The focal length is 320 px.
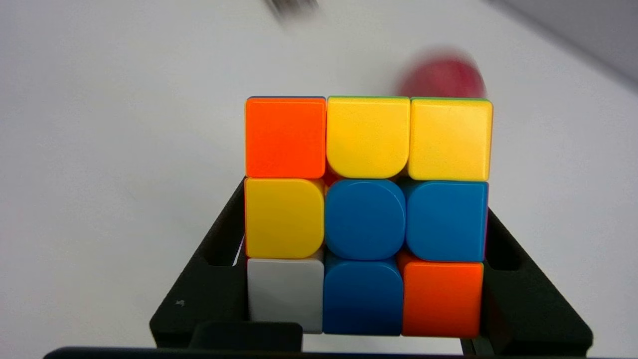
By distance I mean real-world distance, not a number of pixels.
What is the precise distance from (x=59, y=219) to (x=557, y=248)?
18.40 inches

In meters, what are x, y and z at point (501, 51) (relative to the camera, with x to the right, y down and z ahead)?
(0.210, -0.151, 0.369)

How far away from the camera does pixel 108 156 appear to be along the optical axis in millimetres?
312

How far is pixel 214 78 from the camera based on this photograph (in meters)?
0.346

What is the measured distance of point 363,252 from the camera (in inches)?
3.31

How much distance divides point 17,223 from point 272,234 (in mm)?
333

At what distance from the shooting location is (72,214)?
0.293 metres

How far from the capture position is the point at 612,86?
1.175 feet

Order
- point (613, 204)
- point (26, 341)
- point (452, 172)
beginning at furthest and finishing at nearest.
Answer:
1. point (613, 204)
2. point (26, 341)
3. point (452, 172)

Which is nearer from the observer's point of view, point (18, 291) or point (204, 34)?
point (18, 291)

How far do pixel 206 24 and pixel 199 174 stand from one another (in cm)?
18.5

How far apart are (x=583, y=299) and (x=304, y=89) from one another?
337mm

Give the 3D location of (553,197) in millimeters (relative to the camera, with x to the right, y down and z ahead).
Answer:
(236, 16, 322)

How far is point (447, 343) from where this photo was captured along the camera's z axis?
0.272 m

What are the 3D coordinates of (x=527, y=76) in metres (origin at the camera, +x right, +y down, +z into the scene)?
(0.234, -0.119, 0.361)

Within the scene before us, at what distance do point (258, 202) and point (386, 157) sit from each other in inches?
1.36

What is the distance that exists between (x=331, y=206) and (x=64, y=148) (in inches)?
13.52

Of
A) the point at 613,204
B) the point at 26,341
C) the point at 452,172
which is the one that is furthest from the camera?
the point at 613,204

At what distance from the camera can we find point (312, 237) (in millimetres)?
84

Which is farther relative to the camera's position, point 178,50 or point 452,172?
point 178,50

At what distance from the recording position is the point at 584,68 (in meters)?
0.364

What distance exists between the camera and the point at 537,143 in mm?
339
